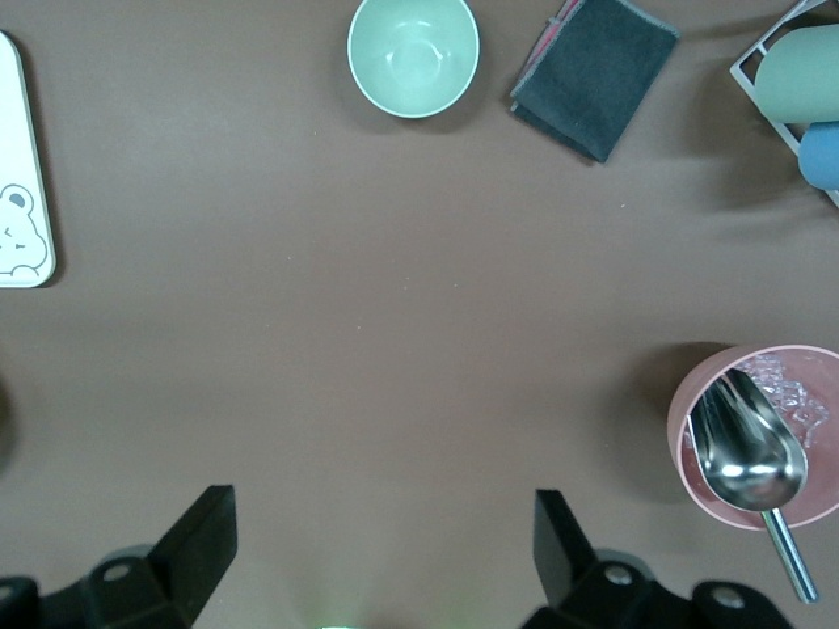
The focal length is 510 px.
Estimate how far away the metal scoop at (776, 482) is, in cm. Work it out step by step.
Actual size: about 7.8 cm
Edges: (741, 508), (807, 460)
Size in pixels = sqrt((807 - 741)^2 + (508 - 460)^2) = 82 px
Distance = focal length * actual size / size in pixels = 510 * 7.8 / 82 = 48.5 cm
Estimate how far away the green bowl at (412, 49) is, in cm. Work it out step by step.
Actual size: about 11.9 cm
Edges: (349, 58), (477, 58)
Size in pixels = 477 - 349 = 128 px
Distance = focal length * actual size / size in pixels = 510 * 11.9 / 128 = 47.4 cm
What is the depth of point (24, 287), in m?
0.571
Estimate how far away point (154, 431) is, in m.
0.606
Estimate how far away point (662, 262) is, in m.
0.546
